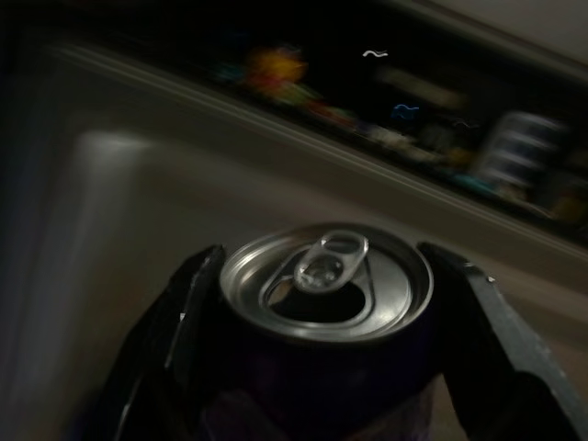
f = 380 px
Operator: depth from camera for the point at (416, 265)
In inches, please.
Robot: ~3.5 in
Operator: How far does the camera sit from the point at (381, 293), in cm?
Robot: ~8.4 cm
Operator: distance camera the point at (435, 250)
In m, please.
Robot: ~0.092 m
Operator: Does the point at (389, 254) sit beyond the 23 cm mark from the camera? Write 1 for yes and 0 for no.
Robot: 0
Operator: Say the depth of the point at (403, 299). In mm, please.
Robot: ~83 mm
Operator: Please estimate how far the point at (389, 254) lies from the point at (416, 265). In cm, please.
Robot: ~0.8 cm
